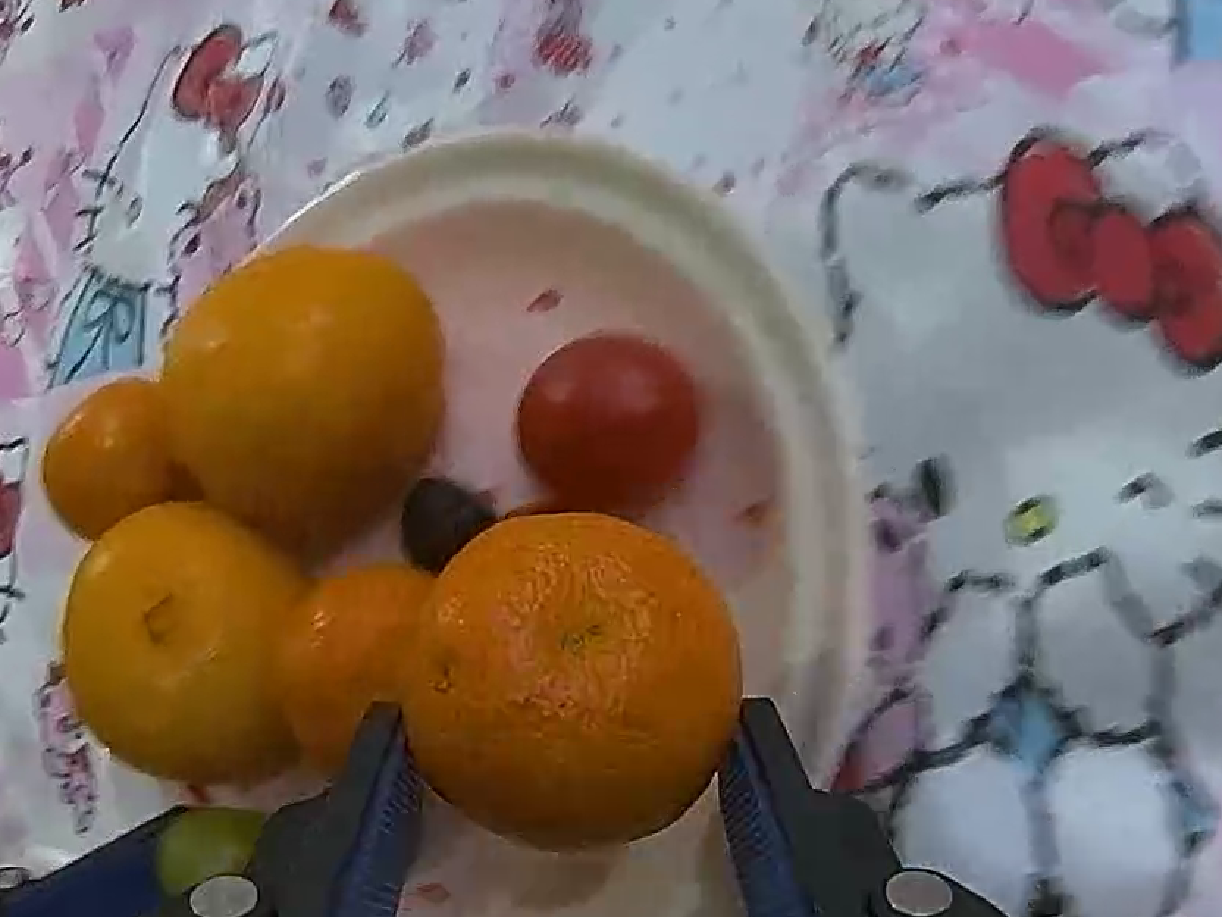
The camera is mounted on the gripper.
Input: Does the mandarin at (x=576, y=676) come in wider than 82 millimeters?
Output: no
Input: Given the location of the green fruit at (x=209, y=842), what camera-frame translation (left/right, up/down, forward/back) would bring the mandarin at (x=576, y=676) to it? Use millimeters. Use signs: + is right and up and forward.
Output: [-74, -50, 63]
